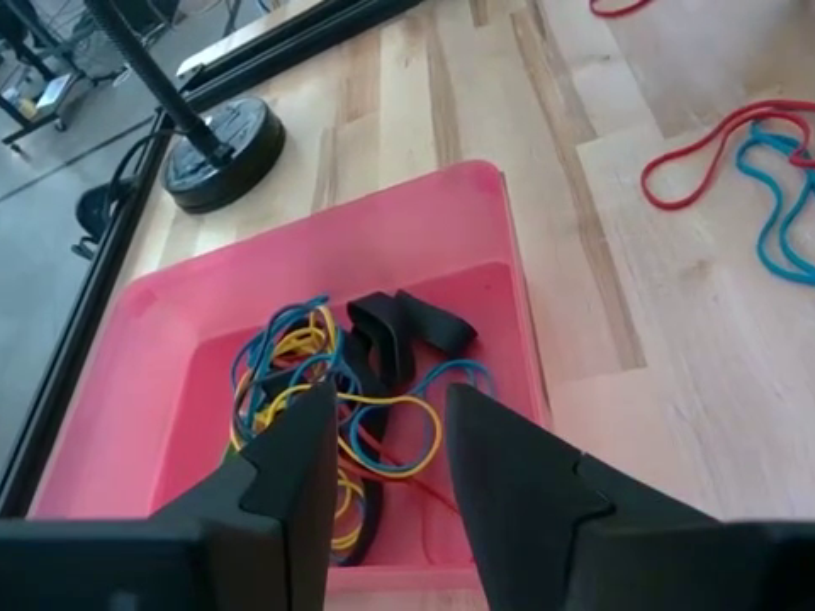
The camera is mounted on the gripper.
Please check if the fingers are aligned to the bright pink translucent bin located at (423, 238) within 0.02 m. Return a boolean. False
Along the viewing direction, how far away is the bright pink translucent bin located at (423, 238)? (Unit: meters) 0.303 m.
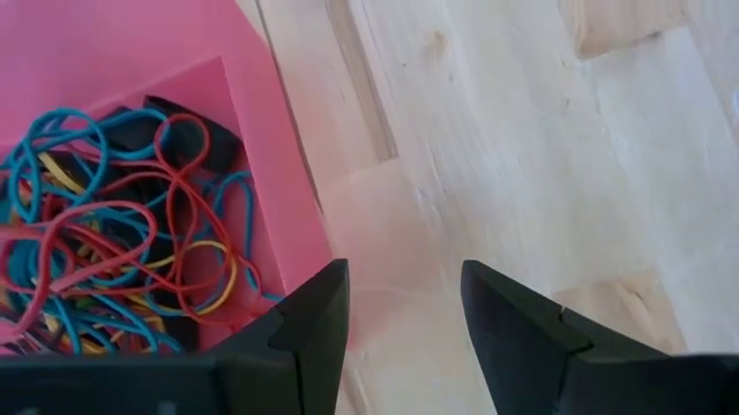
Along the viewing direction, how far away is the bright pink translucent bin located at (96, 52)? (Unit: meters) 0.193 m.
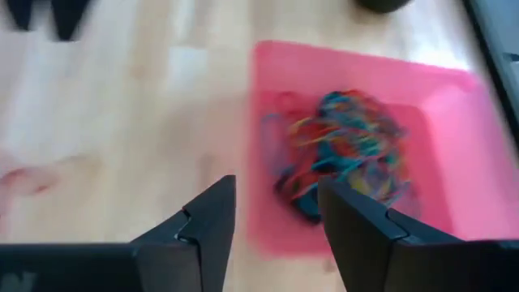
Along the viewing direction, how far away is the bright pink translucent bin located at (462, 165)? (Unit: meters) 0.290 m.
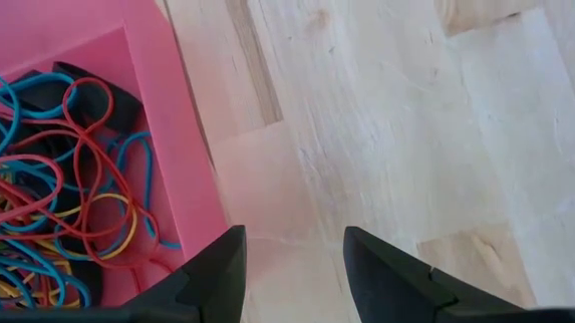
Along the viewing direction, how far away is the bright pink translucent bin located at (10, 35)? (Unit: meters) 0.194 m.
